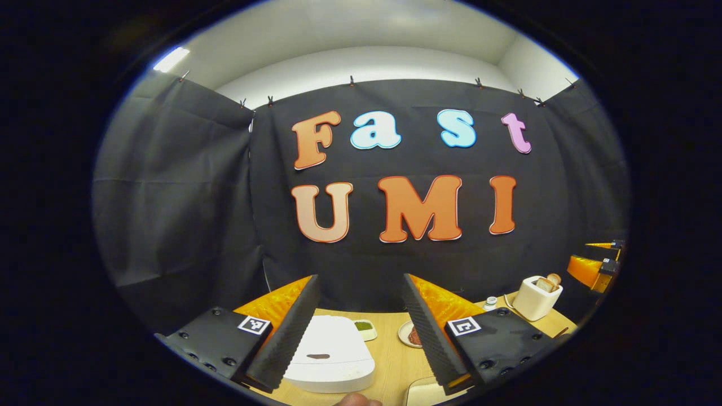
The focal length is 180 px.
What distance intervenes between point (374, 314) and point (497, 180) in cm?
91.8

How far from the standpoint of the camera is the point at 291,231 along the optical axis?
36.10 inches

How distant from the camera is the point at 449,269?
70.5 centimetres

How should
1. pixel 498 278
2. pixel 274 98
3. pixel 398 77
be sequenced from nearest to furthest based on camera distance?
pixel 498 278 → pixel 398 77 → pixel 274 98

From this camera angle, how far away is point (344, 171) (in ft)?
2.72

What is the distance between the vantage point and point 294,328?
7.5 centimetres

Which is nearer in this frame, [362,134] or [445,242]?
[445,242]

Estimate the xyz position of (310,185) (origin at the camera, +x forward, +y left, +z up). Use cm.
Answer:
(87.1, 25.8, 11.0)

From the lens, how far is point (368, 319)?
0.65 meters

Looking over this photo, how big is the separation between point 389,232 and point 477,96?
100.7 centimetres

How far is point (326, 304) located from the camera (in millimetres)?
850

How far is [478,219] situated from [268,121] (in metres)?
1.36

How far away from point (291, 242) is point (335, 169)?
1.662 feet

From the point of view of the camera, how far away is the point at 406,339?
46.7 centimetres

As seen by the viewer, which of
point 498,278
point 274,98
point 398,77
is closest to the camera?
point 498,278

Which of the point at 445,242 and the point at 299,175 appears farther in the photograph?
the point at 299,175

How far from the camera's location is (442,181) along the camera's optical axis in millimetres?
724

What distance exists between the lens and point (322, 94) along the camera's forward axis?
2.915ft

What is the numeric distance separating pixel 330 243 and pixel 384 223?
0.29m

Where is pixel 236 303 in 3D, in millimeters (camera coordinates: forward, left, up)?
(641, 665, -591)

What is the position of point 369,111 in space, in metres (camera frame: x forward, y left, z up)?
(0.819, -0.037, 0.548)

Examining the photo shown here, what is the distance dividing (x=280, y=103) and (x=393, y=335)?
158.0cm

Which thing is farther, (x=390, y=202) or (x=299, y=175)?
(x=299, y=175)
